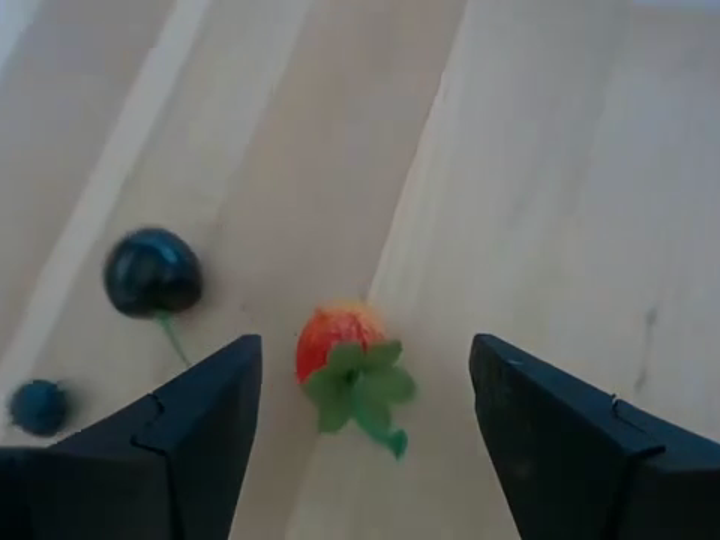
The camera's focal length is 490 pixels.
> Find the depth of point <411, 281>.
about 5.2 inches
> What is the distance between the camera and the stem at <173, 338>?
about 5.0 inches
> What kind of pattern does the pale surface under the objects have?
Wood-like planks or stripes
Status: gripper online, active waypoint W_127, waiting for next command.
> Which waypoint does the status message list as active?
W_127
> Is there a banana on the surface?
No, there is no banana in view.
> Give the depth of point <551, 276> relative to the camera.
about 5.2 inches
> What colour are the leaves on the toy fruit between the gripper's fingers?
The leaves are green.
